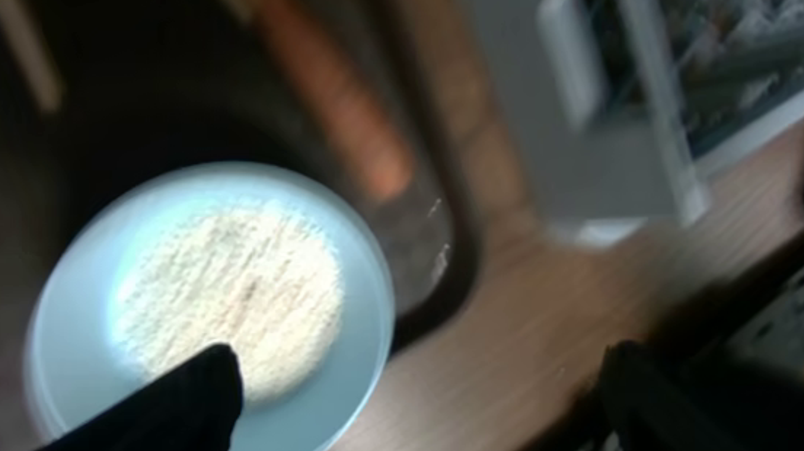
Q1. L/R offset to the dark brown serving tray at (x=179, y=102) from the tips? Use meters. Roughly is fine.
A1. left: 0.10

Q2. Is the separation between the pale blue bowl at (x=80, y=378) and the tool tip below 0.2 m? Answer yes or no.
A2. yes

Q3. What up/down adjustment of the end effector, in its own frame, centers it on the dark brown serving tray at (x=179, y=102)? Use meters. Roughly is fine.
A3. up: 0.02

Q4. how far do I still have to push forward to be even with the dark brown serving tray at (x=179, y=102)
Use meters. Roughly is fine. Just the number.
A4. 0.13

